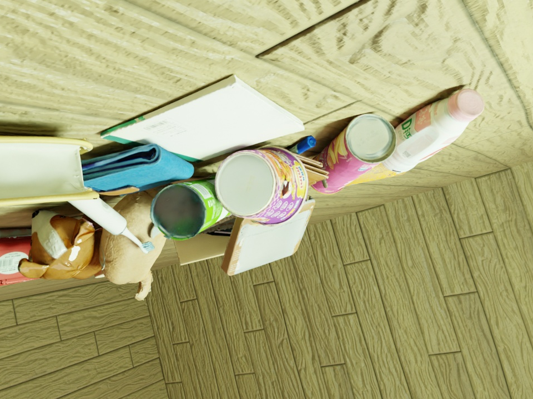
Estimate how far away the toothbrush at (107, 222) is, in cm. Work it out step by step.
Edges: (81, 199), (150, 251)
Physical size across the view ≈ 10.6 cm
Size in pixels = √((150 − 81)² + (251 − 199)²) = 86 px
Focal length ≈ 510 px
Depth = focal length × physical size / size in pixels = 510 × 10.6 / 86 = 62.9 cm
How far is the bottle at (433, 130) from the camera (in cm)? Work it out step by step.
Edges: (382, 163), (481, 97)
Physical size across the view ≈ 17.3 cm
Size in pixels = √((481 − 382)² + (163 − 97)²) = 119 px
Depth = focal length × physical size / size in pixels = 510 × 17.3 / 119 = 74.1 cm
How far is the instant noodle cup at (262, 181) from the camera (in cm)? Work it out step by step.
Edges: (214, 185), (309, 185)
Physical size across the view ≈ 12.5 cm
Size in pixels = 309 − 214 = 95 px
Depth = focal length × physical size / size in pixels = 510 × 12.5 / 95 = 67.1 cm
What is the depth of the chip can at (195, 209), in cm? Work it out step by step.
Edges: (150, 213), (230, 213)
Physical size across the view ≈ 11.2 cm
Size in pixels = 230 − 150 = 80 px
Depth = focal length × physical size / size in pixels = 510 × 11.2 / 80 = 71.4 cm
